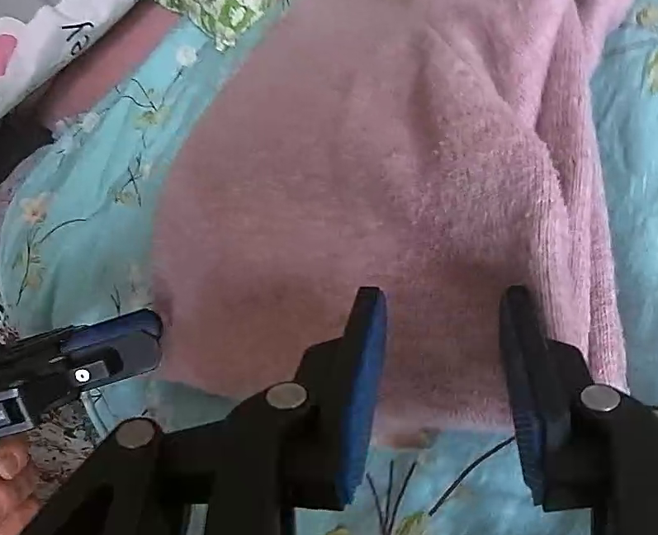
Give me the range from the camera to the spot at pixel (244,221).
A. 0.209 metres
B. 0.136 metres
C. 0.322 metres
A
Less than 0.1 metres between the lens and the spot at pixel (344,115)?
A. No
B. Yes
A
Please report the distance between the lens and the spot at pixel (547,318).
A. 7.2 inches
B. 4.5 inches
B
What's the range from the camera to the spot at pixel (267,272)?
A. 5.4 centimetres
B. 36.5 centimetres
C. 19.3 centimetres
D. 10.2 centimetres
C
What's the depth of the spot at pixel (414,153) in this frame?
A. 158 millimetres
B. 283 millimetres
A
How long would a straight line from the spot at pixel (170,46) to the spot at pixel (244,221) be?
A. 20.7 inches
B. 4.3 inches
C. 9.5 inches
A
